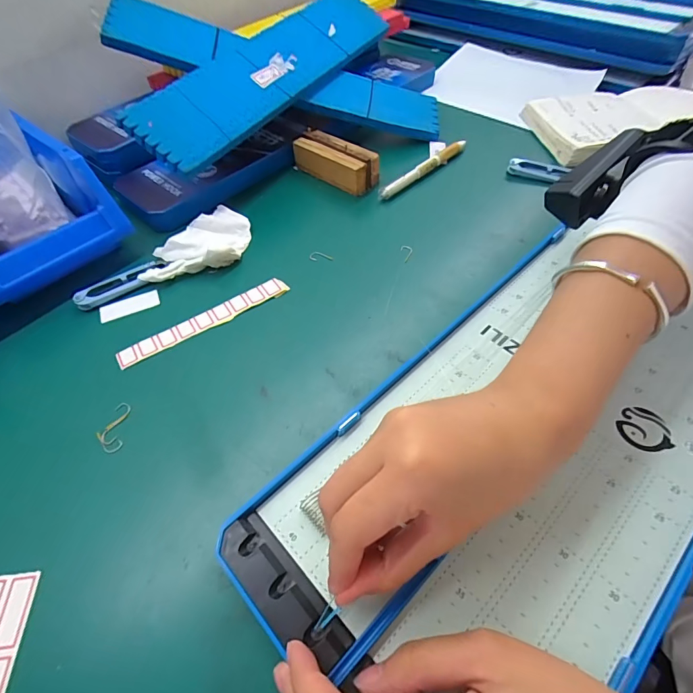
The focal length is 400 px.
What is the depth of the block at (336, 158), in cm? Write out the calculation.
Edges: (292, 145), (378, 180)
Real size ≈ 9.7 cm
Apparent size = √((378 − 292)² + (180 − 145)²) = 93 px
Depth = focal length × real size / apparent size = 400 × 9.7 / 93 = 41.7 cm
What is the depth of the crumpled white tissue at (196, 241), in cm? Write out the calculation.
Edges: (137, 277), (250, 223)
Real size ≈ 11.2 cm
Apparent size = √((250 − 137)² + (277 − 223)²) = 125 px
Depth = focal length × real size / apparent size = 400 × 11.2 / 125 = 35.8 cm
